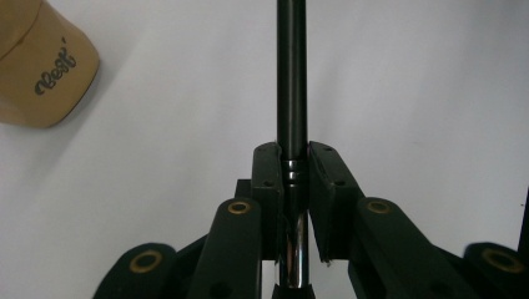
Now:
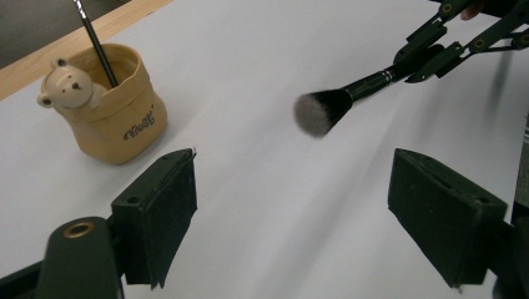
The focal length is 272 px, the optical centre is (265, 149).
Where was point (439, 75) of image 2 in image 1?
moved
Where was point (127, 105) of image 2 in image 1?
[17, 43]
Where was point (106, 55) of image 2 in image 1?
out of view
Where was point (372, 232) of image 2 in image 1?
[375, 158]
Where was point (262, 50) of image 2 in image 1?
out of view
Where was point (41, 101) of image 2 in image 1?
out of view
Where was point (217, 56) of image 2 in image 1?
out of view
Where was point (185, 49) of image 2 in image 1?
out of view
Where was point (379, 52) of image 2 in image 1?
out of view
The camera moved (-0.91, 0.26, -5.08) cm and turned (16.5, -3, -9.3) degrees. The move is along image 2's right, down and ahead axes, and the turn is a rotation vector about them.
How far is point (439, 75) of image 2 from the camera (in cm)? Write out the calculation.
In image 1: it moved, so can't triangulate
Depth ≈ 18.9 cm
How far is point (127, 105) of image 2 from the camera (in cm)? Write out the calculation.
In image 1: (17, 43)
Lens distortion: small
Without the rotation = (17, 43) rotated by (-16.5, 3, 9.3) degrees = (72, 96)
Parallax in x = 72 - 127 = -55 px
Pixels from centre = 72 - 265 = -193 px
Depth = (focal length · move right - pixels from centre · move ahead) / parallax = (272 · (-0.91) - (-193) · (-5.08)) / (-55) = (-247.52 - 980.44) / (-55) = -1227.96 / (-55) = 22.3 cm
